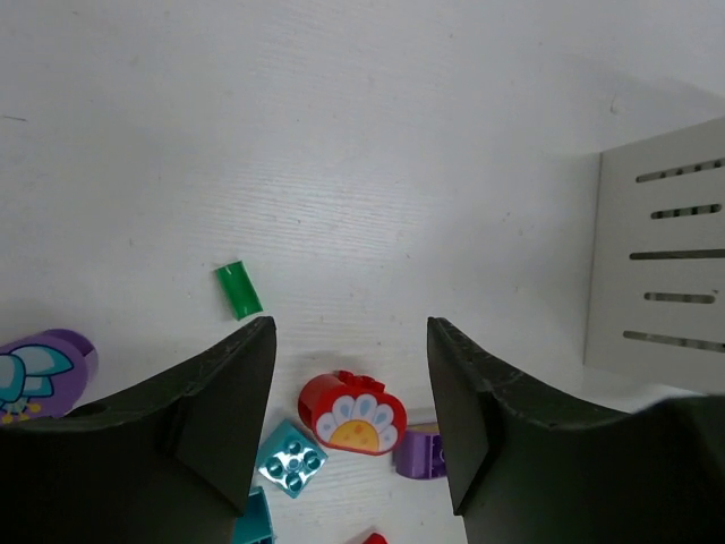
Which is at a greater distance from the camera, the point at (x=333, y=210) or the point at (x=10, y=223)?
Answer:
Of the point at (x=333, y=210) and the point at (x=10, y=223), the more distant from the viewpoint is the point at (x=333, y=210).
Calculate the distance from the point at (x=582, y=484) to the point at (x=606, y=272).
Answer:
Straight-line distance, the point at (x=582, y=484) to the point at (x=606, y=272): 367 mm.
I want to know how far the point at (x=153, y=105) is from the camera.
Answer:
The range from the camera to the point at (x=153, y=105) is 248 mm.
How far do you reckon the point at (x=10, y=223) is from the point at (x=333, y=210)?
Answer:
distance from the point at (x=10, y=223) to the point at (x=333, y=210) is roughly 174 mm
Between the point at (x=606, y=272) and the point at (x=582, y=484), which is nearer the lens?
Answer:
Of the point at (x=582, y=484) and the point at (x=606, y=272), nearest the camera position is the point at (x=582, y=484).
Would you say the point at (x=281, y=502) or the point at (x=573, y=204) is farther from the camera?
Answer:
Checking the point at (x=281, y=502) against the point at (x=573, y=204), the farther from the camera turns out to be the point at (x=573, y=204).
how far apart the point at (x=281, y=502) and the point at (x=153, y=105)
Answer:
A string stretched from the point at (x=281, y=502) to the point at (x=153, y=105) would measure 250 mm.
